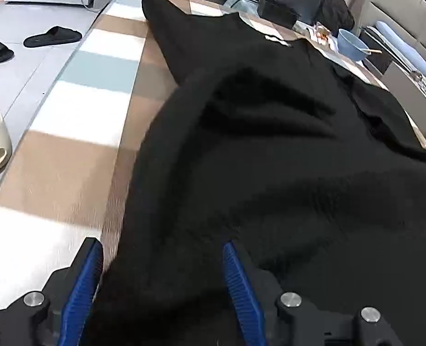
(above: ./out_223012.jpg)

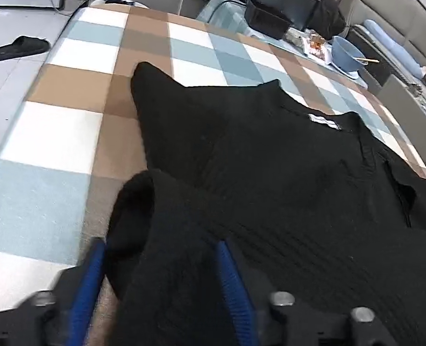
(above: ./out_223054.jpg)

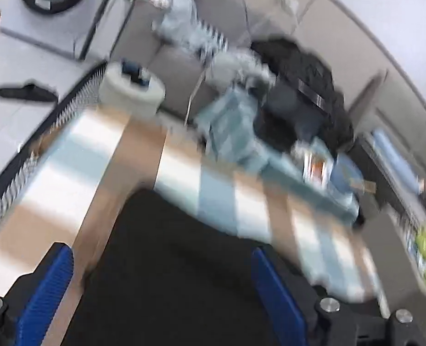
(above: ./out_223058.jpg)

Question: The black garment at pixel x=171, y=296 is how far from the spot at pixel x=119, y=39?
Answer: 133.1cm

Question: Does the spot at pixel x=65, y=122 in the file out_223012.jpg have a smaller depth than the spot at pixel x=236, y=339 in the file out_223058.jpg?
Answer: yes

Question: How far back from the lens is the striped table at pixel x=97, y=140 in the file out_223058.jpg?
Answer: 37.8cm

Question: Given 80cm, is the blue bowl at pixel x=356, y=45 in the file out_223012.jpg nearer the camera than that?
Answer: no

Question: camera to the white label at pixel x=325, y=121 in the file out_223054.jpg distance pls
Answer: 38.0cm

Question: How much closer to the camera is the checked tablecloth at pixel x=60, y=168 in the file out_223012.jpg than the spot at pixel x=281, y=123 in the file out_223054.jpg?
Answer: 14.4cm

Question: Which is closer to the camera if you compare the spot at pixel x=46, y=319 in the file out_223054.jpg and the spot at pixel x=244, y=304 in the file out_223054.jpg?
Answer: the spot at pixel x=46, y=319 in the file out_223054.jpg

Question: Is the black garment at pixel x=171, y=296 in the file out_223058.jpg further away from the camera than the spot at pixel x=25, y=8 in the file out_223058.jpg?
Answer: no

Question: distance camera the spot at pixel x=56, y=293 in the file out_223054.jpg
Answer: 7.1cm

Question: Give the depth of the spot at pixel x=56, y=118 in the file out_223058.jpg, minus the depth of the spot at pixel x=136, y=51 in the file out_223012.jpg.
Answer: 78.7cm

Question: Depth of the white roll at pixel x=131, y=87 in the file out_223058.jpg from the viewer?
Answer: 115.4cm

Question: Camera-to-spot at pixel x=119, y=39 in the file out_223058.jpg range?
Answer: 124.7cm

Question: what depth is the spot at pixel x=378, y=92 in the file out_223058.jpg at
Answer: 259.4cm

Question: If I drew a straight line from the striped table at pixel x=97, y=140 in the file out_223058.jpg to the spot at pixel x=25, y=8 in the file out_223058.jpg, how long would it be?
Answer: 158.0cm

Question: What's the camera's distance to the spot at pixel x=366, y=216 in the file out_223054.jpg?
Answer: 27.2cm

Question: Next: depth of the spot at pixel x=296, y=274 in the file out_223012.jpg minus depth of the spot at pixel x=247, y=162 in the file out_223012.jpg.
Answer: -4.3cm

